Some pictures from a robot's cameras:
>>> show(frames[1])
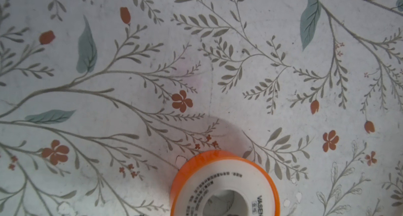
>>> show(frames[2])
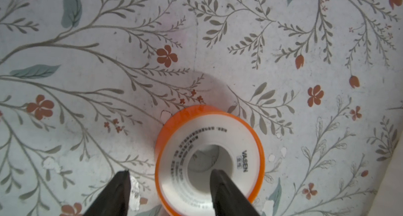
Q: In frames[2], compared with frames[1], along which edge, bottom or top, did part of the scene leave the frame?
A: Top
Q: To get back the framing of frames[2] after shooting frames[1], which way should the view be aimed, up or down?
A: Down
